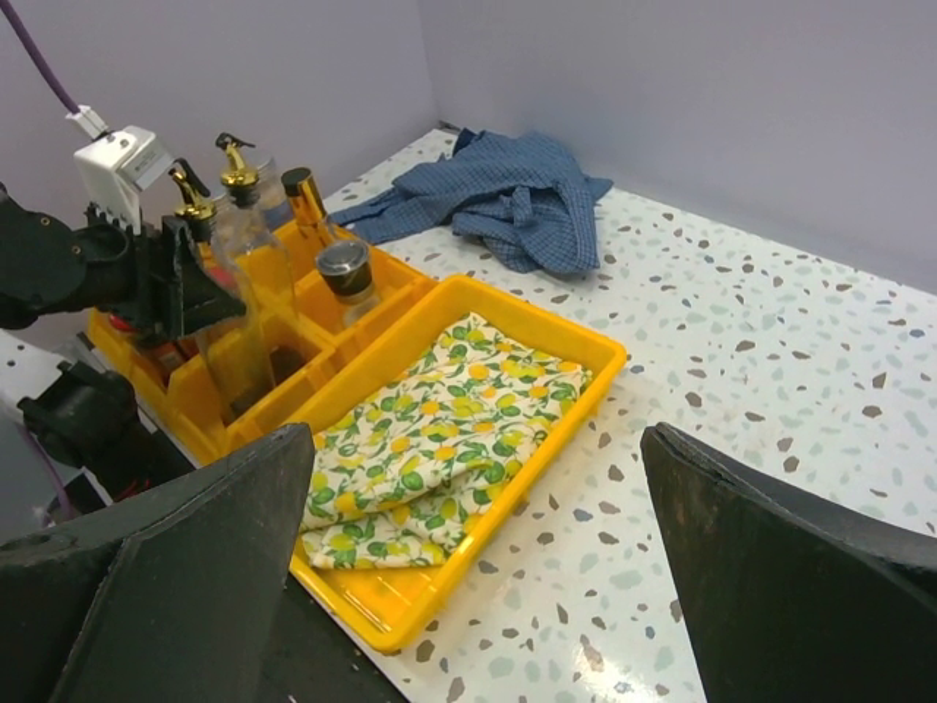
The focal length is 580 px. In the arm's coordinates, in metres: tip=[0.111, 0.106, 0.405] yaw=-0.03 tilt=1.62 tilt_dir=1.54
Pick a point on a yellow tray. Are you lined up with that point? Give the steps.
Yellow tray: pixel (385, 604)
Going straight down, the gripper lands: below the image
Offset right in the image ~ -0.141 m
Offset up in the image ~ 0.098 m
Image right, in the arm's axes = (cos(yaw), sin(yaw)) = (cos(-0.03), sin(-0.03)) = (1.000, -0.030)
Image up, in the arm's axes = (-sin(yaw), cos(yaw)) = (0.030, 1.000)
Move = offset right * image right + offset up * image up = -0.141 * (1.000, -0.030) + 0.098 * (0.030, 1.000) = (-0.138, 0.102) m
Goal = tip + move = (0.111, 0.106) + (-0.138, 0.102) = (-0.027, 0.208) m
Distance to move = sqrt((-0.138)**2 + 0.102**2) = 0.172 m
Lined up (within 0.02 m)? 0.172 >= 0.02, so no
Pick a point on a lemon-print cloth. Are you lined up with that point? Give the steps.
Lemon-print cloth: pixel (415, 465)
Going straight down, the gripper lands: below the image
Offset right in the image ~ -0.110 m
Offset up in the image ~ 0.205 m
Image right, in the arm's axes = (cos(yaw), sin(yaw)) = (cos(-0.03), sin(-0.03)) = (1.000, -0.030)
Image up, in the arm's axes = (-sin(yaw), cos(yaw)) = (0.030, 1.000)
Move = offset right * image right + offset up * image up = -0.110 * (1.000, -0.030) + 0.205 * (0.030, 1.000) = (-0.104, 0.208) m
Goal = tip + move = (0.111, 0.106) + (-0.104, 0.208) = (0.007, 0.314) m
Distance to move = sqrt((-0.104)**2 + 0.208**2) = 0.233 m
Lined up (within 0.02 m)? 0.233 >= 0.02, so no
